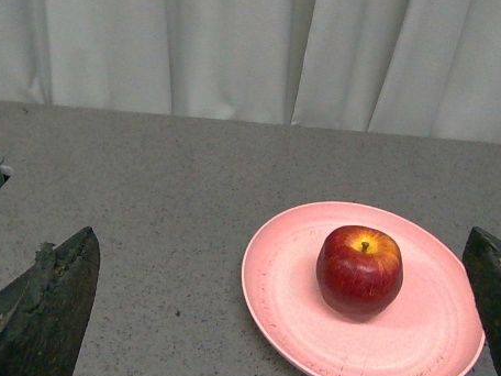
To slide the apple to the nearest side edge of the photo, which way should it move, left or right? -> right
Were the apple moved across to the gripper's other side, would it appear left of the gripper in the image? -> yes
If only the right half of the picture were blacked out, would the plate @ column 421, row 344 be mostly blacked out too? -> yes
